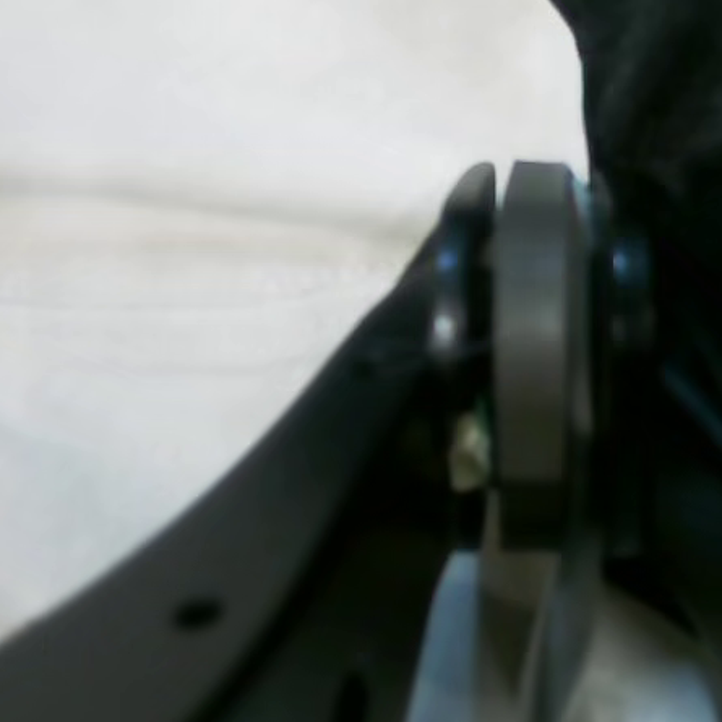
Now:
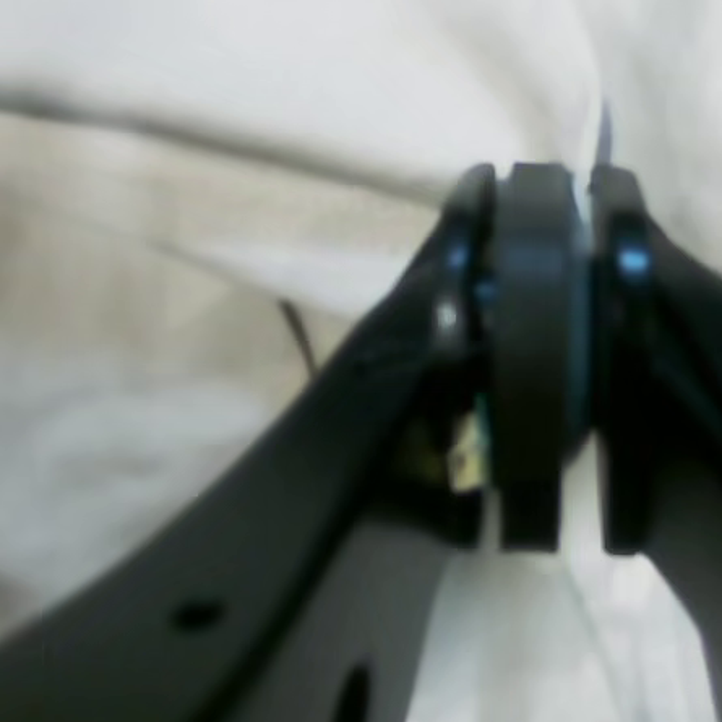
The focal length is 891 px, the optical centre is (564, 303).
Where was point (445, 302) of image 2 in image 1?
on the gripper
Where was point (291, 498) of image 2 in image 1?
on the gripper
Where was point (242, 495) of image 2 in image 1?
on the gripper
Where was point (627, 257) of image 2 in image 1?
on the gripper
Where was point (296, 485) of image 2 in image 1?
on the gripper
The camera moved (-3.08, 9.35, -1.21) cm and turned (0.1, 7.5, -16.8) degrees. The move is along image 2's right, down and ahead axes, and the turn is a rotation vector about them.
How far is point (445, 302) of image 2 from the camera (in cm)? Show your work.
In image 1: it moves with the camera, so can't triangulate
Depth ≈ 9.2 cm
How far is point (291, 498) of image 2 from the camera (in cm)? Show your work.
In image 1: it moves with the camera, so can't triangulate
Depth ≈ 6.9 cm
